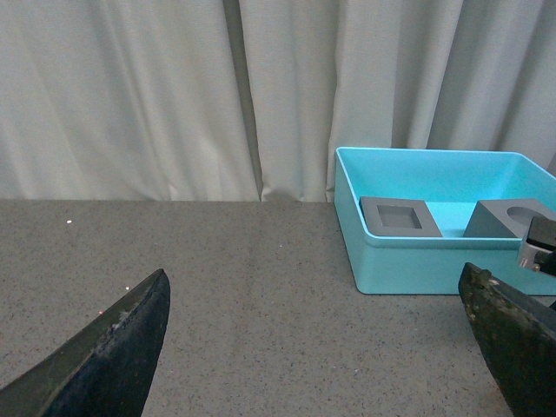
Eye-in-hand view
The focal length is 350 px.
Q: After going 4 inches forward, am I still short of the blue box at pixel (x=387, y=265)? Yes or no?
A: Yes
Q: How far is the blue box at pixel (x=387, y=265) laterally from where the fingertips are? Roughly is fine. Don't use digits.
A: Right by five inches
